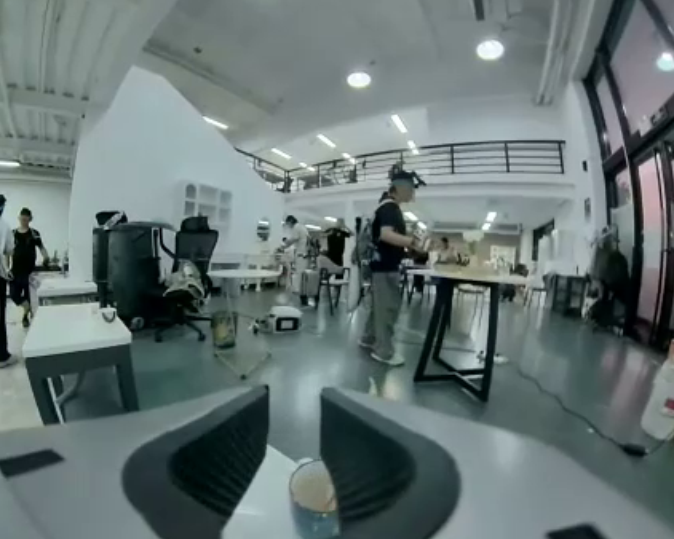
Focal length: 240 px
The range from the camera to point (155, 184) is 276.3 cm.
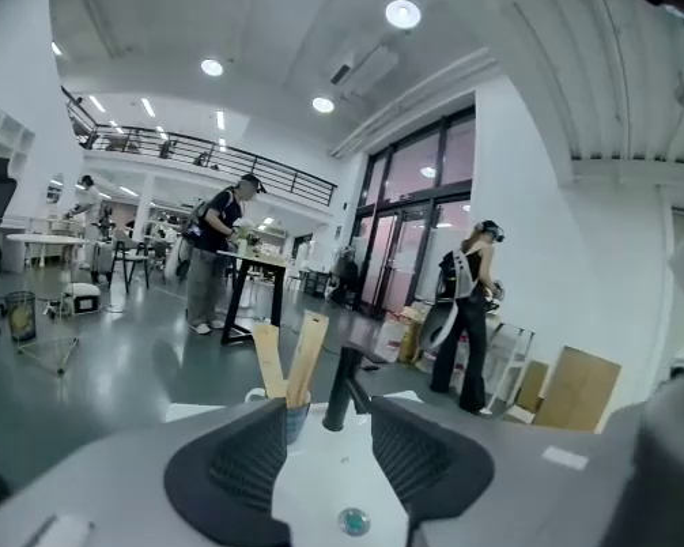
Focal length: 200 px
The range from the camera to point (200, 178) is 474.1 cm.
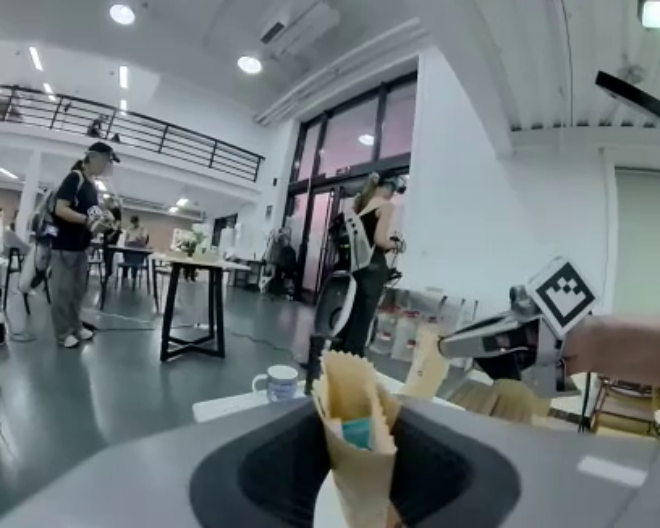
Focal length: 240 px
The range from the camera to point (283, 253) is 510.6 cm.
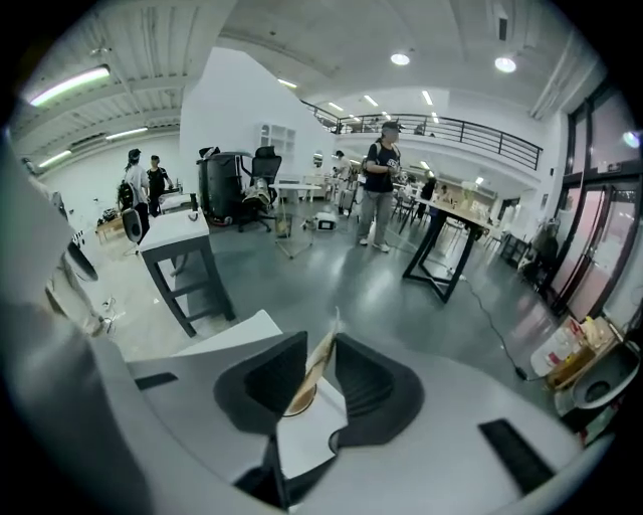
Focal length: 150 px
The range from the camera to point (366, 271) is 145.9 cm.
